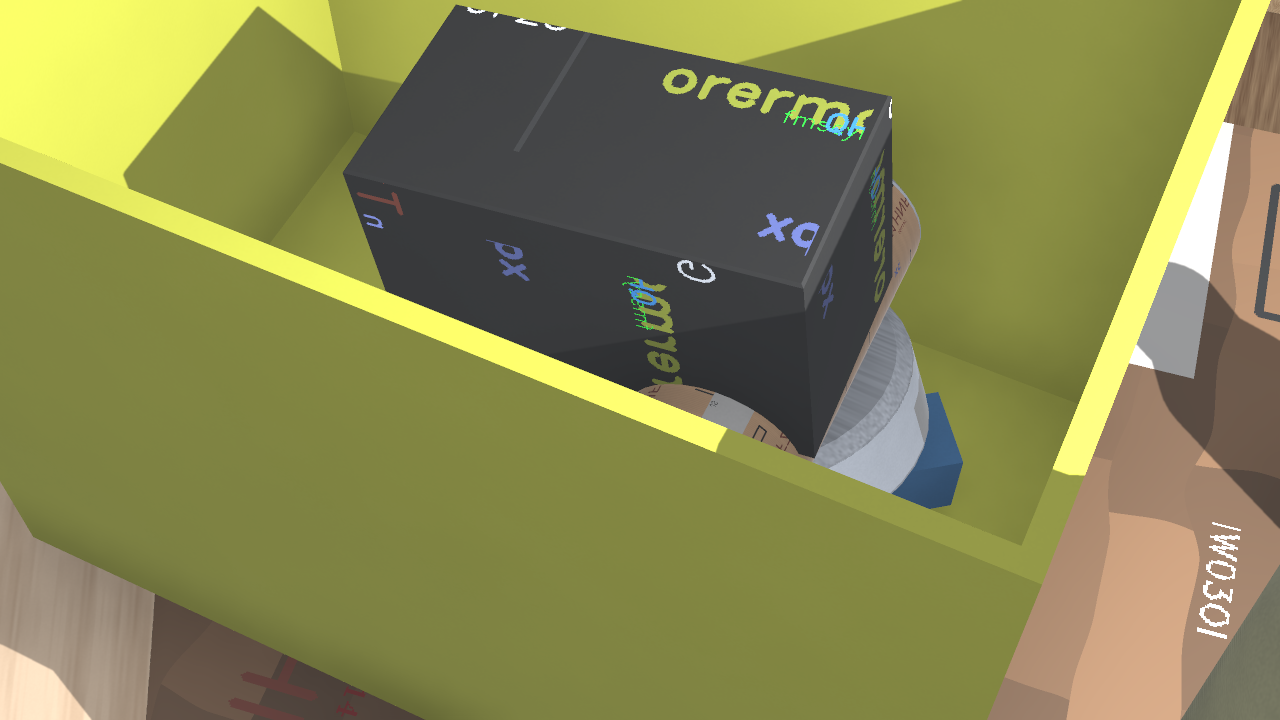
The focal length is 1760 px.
What's the distance from my viewpoint to the box at (637, 211), in cm? Number only.

43.5

Give me the range from the camera to the spot at pixel (801, 80). Give it in cm. Number only.

45.5

Check: the spot at pixel (381, 367) nearer than 20 cm to camera?

no

What distance is the spot at pixel (178, 576) from the camera at, in cm? Number only.

53.8

Report the depth value at the spot at pixel (294, 404). Give it in cm. Number only.

40.3

